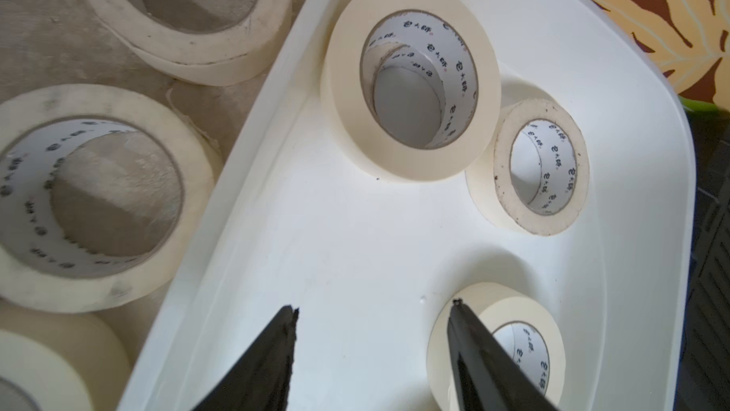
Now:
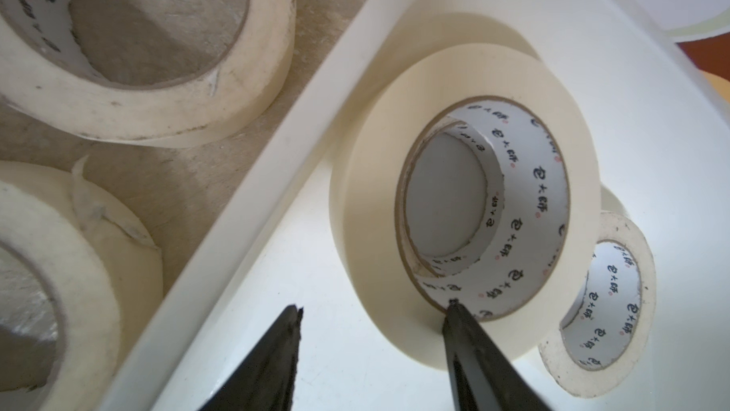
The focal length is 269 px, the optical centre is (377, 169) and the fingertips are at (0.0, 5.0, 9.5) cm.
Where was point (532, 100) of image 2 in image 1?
[441, 11]
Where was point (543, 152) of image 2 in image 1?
[456, 48]
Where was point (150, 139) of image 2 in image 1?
[215, 63]
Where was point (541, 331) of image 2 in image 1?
[471, 156]
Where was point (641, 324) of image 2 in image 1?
[579, 181]
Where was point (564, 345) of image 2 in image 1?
[518, 196]
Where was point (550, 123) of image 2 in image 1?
[455, 25]
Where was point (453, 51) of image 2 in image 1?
out of view
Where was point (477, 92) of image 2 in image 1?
[403, 7]
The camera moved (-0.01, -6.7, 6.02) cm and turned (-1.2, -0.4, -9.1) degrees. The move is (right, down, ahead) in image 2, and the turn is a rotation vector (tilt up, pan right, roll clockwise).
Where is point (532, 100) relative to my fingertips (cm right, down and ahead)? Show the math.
Match in image 1: (441, 11)
Lens distortion: small, but non-square pixels can throw off triangulation
Estimated depth: about 10.7 cm
Right of the camera: about 6.1 cm
Down from the camera: about -2.6 cm
Offset = (right, down, depth) - fingertips = (6.1, -2.6, 10.7) - (0.0, 5.0, 9.5) = (6.1, -7.6, 1.2) cm
Between the fingers? no
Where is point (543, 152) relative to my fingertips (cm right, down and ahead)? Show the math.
Match in image 1: (456, 48)
Lens distortion: small, but non-square pixels can throw off triangulation
Estimated depth: about 11.6 cm
Right of the camera = (x - centre x) * depth / focal length = (543 - 377) * 11.6 / 269 = 7.2 cm
Down from the camera = (y - centre y) * depth / focal length = (152 - 169) * 11.6 / 269 = -0.7 cm
Offset = (right, down, depth) - fingertips = (7.2, -0.7, 11.6) - (0.0, 5.0, 9.5) = (7.2, -5.7, 2.1) cm
Between the fingers? no
